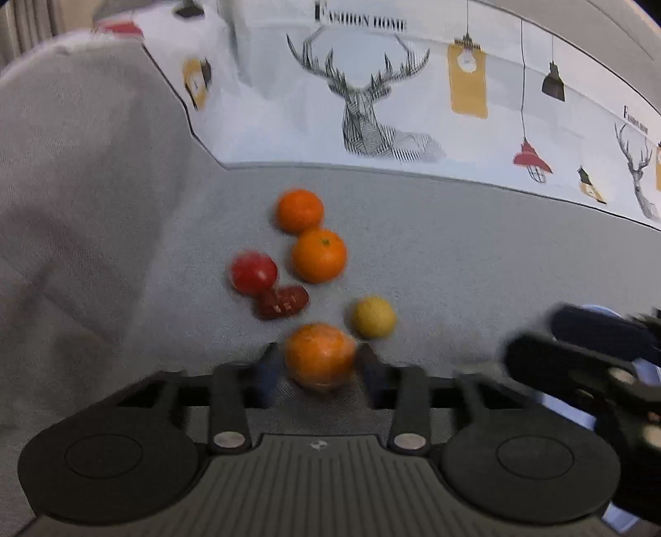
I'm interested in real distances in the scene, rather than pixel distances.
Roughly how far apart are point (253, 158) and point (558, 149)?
17.94 inches

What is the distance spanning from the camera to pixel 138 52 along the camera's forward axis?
0.526ft

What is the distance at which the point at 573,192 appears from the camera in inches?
12.99

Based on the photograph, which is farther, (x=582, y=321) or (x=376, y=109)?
(x=376, y=109)

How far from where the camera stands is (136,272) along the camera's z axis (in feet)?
0.623

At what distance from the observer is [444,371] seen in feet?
0.596

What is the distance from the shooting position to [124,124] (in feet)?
0.522

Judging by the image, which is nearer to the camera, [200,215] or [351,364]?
[351,364]

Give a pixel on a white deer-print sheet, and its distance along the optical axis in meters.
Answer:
[372,103], 0.339 meters

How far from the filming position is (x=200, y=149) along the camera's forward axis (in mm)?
263

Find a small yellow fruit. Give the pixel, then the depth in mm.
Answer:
(374,317), 182 mm

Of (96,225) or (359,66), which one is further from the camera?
(359,66)

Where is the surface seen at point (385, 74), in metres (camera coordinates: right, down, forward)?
(0.084, -0.263, 0.330)

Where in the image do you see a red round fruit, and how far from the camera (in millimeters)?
[253, 273], 192 millimeters

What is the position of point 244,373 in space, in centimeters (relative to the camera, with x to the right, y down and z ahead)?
(-2.6, 3.2, 9.8)

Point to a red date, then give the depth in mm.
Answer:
(283, 302), 189 mm

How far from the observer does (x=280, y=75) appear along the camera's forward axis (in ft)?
1.091

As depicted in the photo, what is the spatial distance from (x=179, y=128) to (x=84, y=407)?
22.6 centimetres

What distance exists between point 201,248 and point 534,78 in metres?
0.513

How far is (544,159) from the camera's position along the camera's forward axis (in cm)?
34.4

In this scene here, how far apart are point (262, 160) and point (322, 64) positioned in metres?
0.167
